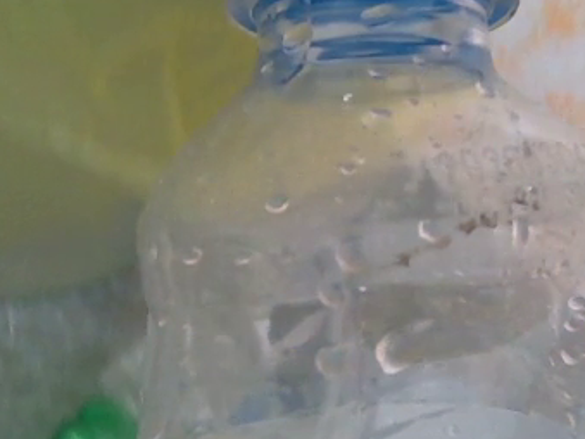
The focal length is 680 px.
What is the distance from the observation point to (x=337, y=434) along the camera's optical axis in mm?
65

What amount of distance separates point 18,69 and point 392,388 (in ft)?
0.432

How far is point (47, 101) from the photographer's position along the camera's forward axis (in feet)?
0.571

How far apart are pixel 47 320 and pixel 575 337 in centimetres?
34.8

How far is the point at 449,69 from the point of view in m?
0.080

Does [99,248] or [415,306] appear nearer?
[415,306]

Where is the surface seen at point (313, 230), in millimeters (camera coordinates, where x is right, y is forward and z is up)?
(2, 74, -1)

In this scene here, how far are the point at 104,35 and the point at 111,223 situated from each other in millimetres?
167

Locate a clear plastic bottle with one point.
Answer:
[389,299]

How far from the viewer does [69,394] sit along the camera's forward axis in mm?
364

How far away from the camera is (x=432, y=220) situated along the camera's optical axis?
2.83 inches

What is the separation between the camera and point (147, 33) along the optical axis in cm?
15.4

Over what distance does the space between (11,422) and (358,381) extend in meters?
0.325

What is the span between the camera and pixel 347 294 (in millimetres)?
71

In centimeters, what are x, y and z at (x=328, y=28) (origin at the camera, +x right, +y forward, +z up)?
(0.5, 8.4, 2.3)

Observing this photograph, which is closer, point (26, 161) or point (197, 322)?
point (197, 322)

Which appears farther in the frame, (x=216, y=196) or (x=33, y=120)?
(x=33, y=120)

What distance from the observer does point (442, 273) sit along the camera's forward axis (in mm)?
70
